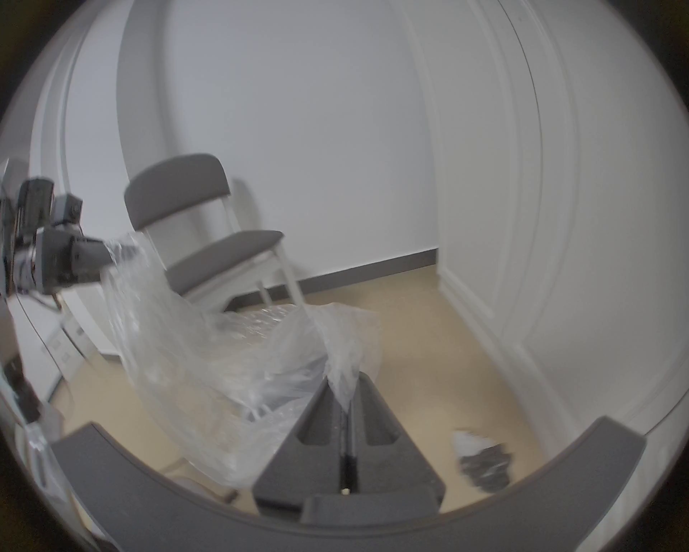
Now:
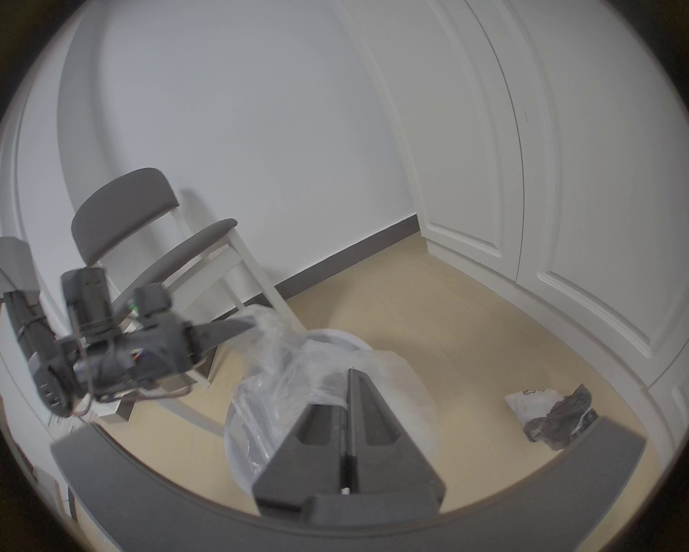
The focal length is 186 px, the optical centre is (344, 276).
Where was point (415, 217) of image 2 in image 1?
[435, 251]
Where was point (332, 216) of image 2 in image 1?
[363, 233]
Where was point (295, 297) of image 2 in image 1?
[313, 294]
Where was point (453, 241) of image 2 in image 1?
[460, 289]
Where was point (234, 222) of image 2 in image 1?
[280, 234]
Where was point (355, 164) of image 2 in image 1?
[394, 192]
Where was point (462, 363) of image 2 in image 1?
[432, 393]
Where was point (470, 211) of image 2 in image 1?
[478, 271]
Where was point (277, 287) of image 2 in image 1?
[299, 282]
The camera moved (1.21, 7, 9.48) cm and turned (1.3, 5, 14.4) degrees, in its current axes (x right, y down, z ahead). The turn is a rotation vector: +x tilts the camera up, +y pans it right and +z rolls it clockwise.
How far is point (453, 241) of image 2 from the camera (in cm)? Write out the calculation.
In image 1: (460, 289)
Lens distortion: too large to triangulate
Depth by eye ≈ 51.4 cm
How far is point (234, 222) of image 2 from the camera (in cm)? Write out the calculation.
In image 1: (280, 234)
Lens distortion: too large to triangulate
Depth by eye ≈ 35.0 cm
